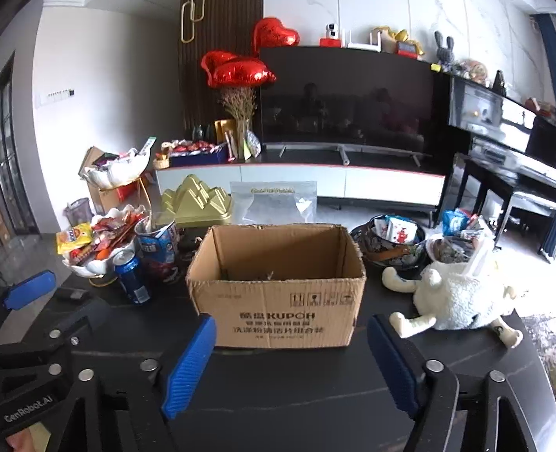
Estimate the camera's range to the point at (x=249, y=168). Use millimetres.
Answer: I'd say 1420 mm.
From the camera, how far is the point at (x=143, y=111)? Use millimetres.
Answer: Roughly 2477 mm.
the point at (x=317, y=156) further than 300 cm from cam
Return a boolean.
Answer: false
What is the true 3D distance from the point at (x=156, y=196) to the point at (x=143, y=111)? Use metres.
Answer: Estimated: 1.320 m.
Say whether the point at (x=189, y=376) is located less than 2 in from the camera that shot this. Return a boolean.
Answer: false
